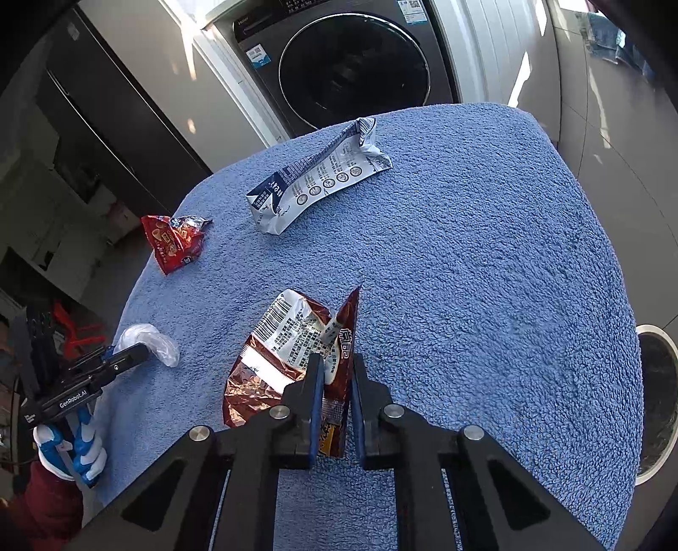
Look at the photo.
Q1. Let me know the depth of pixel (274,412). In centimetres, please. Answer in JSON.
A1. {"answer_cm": 7.8}

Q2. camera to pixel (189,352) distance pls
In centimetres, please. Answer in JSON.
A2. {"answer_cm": 20.8}

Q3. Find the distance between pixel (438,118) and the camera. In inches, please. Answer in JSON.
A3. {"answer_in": 9.4}

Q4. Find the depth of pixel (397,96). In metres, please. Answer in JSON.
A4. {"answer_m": 0.627}

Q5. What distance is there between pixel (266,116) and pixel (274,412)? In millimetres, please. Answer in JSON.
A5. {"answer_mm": 1020}

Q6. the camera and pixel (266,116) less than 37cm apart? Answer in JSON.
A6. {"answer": false}

